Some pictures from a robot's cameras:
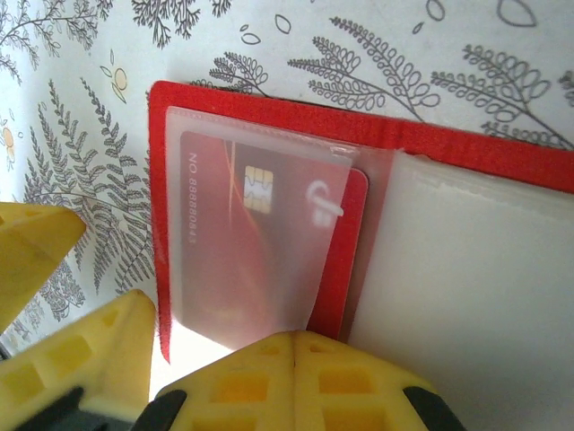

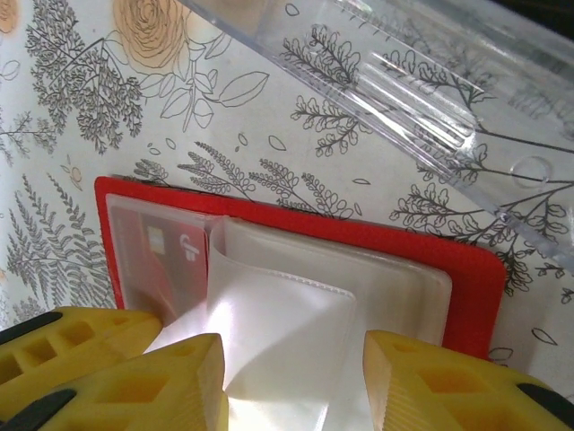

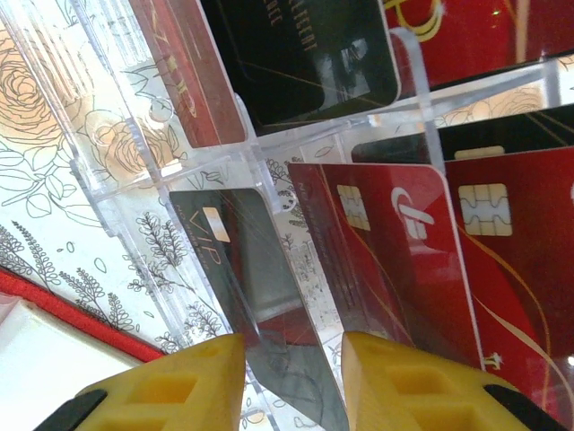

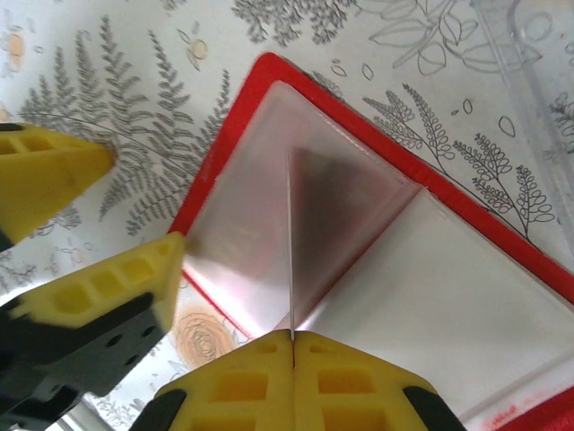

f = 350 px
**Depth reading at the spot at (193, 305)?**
Approximately 17.7 centimetres.

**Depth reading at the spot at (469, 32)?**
Estimated at 10.6 centimetres.

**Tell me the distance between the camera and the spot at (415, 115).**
The spot at (415, 115) sits about 11.7 centimetres away.

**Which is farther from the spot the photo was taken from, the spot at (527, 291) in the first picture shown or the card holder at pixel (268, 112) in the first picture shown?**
The card holder at pixel (268, 112) in the first picture shown, by depth.

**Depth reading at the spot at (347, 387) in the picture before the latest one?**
It's 8.7 centimetres away.

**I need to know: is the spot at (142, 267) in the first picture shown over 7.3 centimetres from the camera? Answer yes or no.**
yes

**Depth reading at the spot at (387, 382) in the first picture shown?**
It's 6.5 centimetres away.

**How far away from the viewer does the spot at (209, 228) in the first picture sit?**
Somewhere near 10.4 centimetres.

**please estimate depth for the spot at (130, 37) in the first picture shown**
Approximately 11.6 centimetres.

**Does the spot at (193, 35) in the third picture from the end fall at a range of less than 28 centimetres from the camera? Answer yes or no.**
yes

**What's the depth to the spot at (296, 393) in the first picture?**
About 6.2 centimetres.

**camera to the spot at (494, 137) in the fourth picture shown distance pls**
Roughly 10.9 centimetres from the viewpoint.

